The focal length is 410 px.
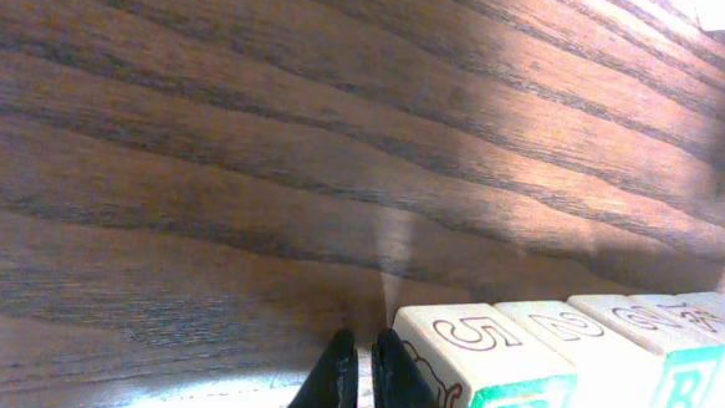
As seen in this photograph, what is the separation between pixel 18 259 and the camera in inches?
2.53

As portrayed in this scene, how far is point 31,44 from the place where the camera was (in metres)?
0.058

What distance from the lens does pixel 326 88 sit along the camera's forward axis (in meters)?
0.077

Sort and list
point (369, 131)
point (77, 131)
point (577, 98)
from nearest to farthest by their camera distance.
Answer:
point (77, 131), point (369, 131), point (577, 98)

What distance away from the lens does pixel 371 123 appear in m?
0.083

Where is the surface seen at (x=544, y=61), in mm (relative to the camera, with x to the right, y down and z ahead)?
(43, -34, 96)

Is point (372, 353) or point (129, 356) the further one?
point (372, 353)

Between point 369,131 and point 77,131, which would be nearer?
point 77,131

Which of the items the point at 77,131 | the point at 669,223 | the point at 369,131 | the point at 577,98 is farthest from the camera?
the point at 669,223

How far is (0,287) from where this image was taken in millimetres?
64

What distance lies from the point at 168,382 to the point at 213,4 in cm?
7.2

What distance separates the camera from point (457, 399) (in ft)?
0.248

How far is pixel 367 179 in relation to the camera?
0.086 meters

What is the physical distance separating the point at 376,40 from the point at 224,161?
3.7 centimetres

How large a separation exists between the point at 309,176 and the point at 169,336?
4.1 centimetres

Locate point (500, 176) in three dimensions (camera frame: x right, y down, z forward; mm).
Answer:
(34, -7, 100)

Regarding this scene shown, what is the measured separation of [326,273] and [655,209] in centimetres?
11.3

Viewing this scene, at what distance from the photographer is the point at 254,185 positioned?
0.077 metres

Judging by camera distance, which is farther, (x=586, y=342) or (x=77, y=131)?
(x=586, y=342)

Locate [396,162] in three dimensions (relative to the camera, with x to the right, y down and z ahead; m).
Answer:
(0.007, -0.009, 0.087)

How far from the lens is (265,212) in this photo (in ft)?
0.258

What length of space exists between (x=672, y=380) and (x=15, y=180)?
14.6 centimetres

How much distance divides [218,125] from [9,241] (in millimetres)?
37
